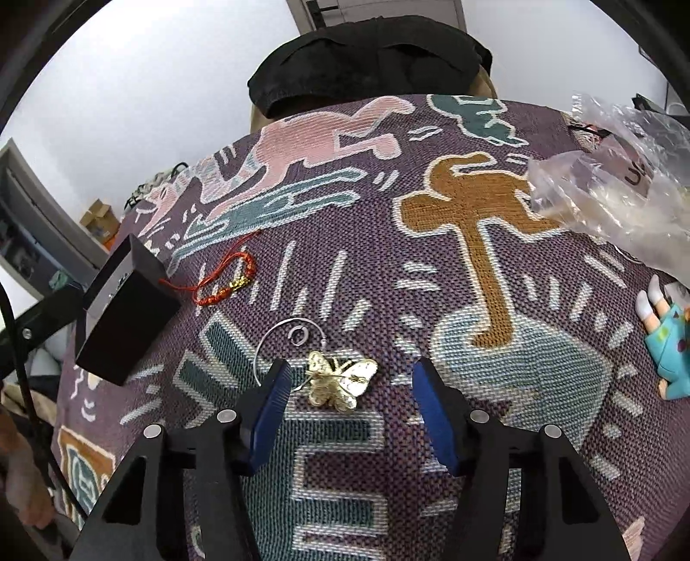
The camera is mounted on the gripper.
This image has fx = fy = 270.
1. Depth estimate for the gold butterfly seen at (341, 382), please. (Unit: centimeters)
13.4 centimeters
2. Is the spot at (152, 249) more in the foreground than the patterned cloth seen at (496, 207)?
nope
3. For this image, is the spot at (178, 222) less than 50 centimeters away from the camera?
yep
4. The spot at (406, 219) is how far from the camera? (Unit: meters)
0.186 meters
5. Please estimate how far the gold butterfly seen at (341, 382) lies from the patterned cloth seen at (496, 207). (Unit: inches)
6.5 inches
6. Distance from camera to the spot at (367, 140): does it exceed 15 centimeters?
yep
